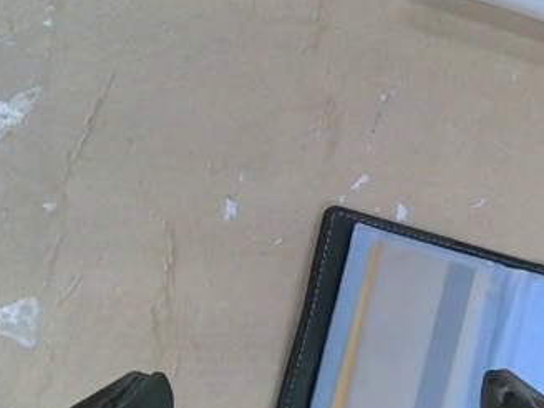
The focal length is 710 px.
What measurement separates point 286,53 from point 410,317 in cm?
11.6

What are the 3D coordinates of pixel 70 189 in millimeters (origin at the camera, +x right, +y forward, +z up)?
(-71, 266, 4)

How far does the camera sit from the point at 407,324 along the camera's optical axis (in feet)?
0.930

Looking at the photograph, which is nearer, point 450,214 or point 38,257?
point 38,257

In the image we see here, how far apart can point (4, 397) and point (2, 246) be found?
0.174ft

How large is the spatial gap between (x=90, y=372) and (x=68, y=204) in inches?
2.40

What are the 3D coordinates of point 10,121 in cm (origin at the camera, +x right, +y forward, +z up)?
(-9.0, 26.3, 2.8)

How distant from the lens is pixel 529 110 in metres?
0.311

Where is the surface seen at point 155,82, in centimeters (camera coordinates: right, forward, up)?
(-4.2, 27.5, 4.4)

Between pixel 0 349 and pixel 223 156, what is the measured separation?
0.105 m

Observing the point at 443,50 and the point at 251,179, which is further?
the point at 443,50

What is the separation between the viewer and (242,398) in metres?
0.275

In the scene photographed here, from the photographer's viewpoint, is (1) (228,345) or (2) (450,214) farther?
(2) (450,214)

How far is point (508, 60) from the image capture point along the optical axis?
310 millimetres

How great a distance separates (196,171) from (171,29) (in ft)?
0.175

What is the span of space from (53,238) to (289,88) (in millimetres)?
104

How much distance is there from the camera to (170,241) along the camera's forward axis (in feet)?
0.895

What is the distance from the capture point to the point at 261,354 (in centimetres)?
27.8

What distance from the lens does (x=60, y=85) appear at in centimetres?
26.8

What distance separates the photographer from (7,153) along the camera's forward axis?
263 millimetres

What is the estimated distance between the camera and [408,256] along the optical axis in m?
0.286
